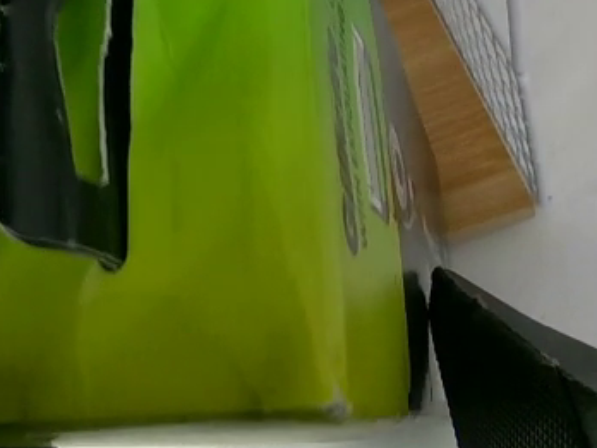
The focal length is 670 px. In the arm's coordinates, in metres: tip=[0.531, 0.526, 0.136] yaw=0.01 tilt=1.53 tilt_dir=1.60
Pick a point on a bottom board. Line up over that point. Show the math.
Bottom board: pixel (470, 145)
Spot straight below the gripper: (252, 291)
Gap right in the image ≈ 0.057 m
Gap up in the image ≈ 0.110 m
Image right, in the arm's axes = (cos(yaw), sin(yaw)) = (cos(0.01), sin(0.01)) = (1.000, 0.010)
Image up, in the arm's axes = (-sin(yaw), cos(yaw)) = (-0.010, 1.000)
Move = gap right · image right + gap up · image up = 0.057 · (1.000, 0.010) + 0.110 · (-0.010, 1.000) = (0.056, 0.111) m
Goal = tip + move = (0.531, 0.526) + (0.056, 0.111) = (0.587, 0.637) m
Distance to move = √(0.056² + 0.111²) = 0.124 m
Already lined up (within 0.02 m)? 0.124 ≥ 0.02, so no
